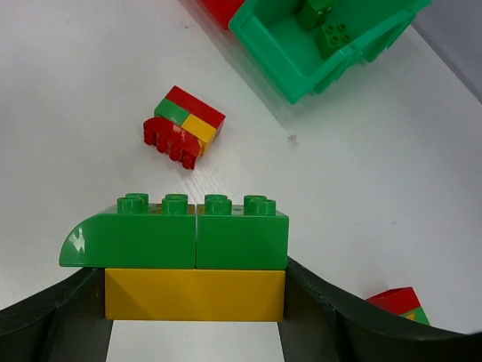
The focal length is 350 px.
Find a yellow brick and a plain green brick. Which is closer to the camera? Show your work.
Yellow brick: pixel (208, 295), depth ≈ 12.3 cm
Plain green brick: pixel (168, 110), depth ≈ 35.2 cm
Compare the depths: 12.3 < 35.2
Answer: yellow brick
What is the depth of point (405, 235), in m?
0.374
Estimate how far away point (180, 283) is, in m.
0.123
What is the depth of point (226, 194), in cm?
36.6
